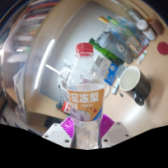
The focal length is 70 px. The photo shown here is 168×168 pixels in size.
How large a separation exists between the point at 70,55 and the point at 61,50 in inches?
3.76

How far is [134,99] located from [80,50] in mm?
173

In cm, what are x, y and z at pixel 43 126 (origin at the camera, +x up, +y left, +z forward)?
(-53.0, 52.4, 67.3)

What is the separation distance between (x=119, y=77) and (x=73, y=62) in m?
0.415

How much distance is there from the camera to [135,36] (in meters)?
0.283

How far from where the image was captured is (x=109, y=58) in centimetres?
40.6

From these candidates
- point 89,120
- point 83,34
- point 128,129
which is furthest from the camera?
point 83,34

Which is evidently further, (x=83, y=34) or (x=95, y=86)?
(x=83, y=34)

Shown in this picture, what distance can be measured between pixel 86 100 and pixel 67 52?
59.0 cm

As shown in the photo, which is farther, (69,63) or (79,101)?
(69,63)

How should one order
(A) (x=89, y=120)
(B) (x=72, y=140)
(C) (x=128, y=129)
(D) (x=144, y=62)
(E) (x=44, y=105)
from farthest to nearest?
(E) (x=44, y=105) → (D) (x=144, y=62) → (C) (x=128, y=129) → (A) (x=89, y=120) → (B) (x=72, y=140)

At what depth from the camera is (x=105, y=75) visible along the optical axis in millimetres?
402

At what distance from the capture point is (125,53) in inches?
11.69

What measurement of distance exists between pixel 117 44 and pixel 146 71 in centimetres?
18.0

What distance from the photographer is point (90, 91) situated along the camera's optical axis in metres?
0.081

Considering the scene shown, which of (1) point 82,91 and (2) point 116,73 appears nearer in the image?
(1) point 82,91

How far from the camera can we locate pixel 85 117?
0.085 m

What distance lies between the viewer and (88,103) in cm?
8.2

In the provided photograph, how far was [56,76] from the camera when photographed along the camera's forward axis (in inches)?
26.37

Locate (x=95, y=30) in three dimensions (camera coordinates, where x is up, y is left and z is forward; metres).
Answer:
(0.453, -0.088, 0.482)

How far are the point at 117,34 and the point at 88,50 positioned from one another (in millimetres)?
322

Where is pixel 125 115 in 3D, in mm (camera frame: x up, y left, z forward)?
(-124, -160, 225)

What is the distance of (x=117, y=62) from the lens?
419 millimetres
